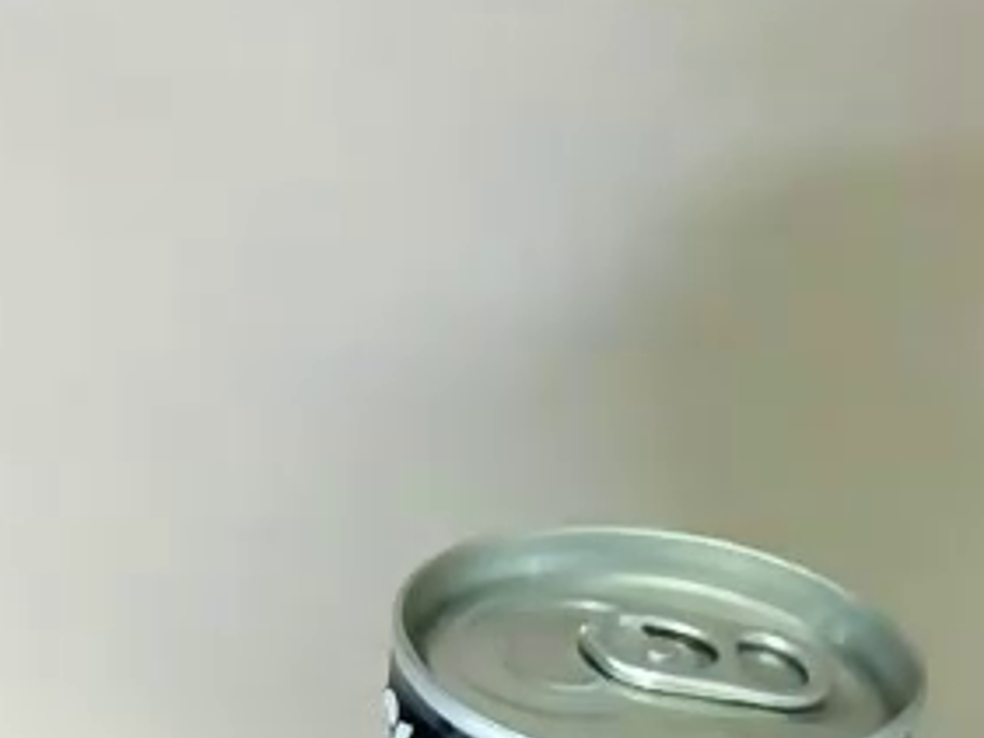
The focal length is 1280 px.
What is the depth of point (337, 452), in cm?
22.9
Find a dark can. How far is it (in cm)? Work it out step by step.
Pixel: (628, 708)
Endpoints: (395, 731), (910, 735)
Span in the image = √((910 − 395)² + (735 − 731)²) = 515 px
Real span ≈ 4.7 cm
Depth = focal length × real span / span in the image = 1280 × 4.7 / 515 = 11.7 cm
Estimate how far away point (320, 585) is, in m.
0.243
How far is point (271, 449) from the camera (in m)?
0.230
